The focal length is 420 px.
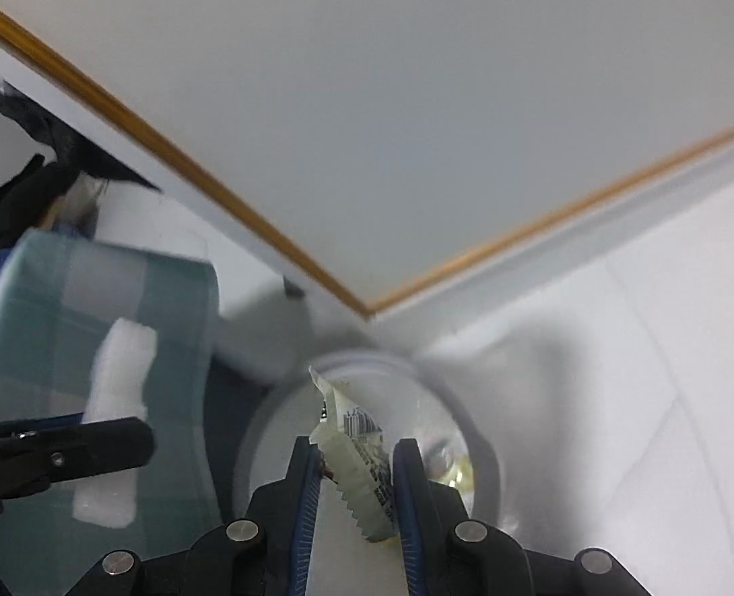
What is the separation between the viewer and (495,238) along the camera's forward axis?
1.139 feet

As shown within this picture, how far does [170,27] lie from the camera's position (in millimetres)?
154

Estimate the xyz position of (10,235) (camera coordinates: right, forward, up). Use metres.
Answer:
(-1.108, 0.934, 0.235)

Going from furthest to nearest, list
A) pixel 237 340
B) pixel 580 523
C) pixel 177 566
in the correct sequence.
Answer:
pixel 237 340 > pixel 580 523 > pixel 177 566

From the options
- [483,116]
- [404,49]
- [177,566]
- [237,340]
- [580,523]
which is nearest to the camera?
[177,566]

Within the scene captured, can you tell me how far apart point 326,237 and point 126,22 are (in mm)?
206

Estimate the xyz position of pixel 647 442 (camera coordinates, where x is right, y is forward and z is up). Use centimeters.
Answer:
(27.4, 31.7, -13.2)

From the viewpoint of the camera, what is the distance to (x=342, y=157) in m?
0.251

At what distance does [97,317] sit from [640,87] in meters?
0.468

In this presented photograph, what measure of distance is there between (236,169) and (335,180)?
0.064m

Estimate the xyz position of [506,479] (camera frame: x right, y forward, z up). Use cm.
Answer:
(14.2, 37.2, -17.9)

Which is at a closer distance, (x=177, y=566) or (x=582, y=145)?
(x=177, y=566)

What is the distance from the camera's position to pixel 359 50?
0.194 metres

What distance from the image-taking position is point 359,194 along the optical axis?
0.280 meters

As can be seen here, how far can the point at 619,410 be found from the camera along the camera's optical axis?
0.344 m

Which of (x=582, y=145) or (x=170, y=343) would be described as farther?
(x=170, y=343)

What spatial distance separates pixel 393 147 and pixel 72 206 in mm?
1557

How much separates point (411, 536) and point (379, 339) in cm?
35.8

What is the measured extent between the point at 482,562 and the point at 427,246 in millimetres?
294

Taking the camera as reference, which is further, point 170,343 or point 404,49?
point 170,343

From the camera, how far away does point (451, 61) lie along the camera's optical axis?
210mm

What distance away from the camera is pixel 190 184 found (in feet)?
0.768

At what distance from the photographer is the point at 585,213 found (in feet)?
1.110
